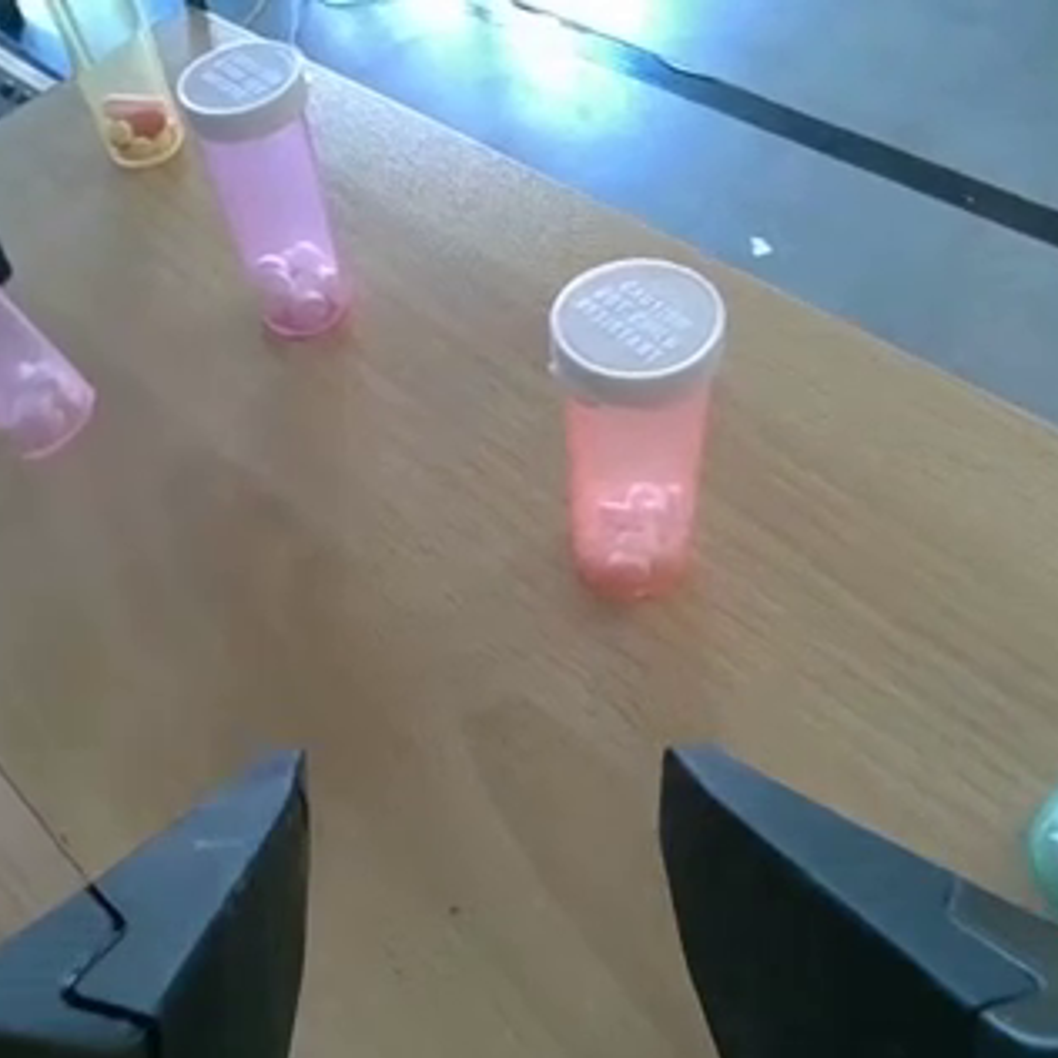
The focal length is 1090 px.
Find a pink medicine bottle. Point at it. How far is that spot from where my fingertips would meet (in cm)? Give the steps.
Where the fingertips would meet: at (507, 788), depth: about 10.9 cm
Pink medicine bottle: at (634, 316), depth: about 16.7 cm
Forward = object depth - fingertip depth = 16.7 - 10.9 = 5.8 cm
Right of the fingertips: about 2.5 cm
Down from the fingertips: about -6.2 cm
Straight-line distance = sqrt(forward^2 + right^2 + down^2) = sqrt(5.8^2 + 2.5^2 + (-6.2)^2) = 8.9 cm
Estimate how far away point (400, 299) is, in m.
0.267
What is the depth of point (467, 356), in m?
0.252
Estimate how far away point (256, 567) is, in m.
0.229
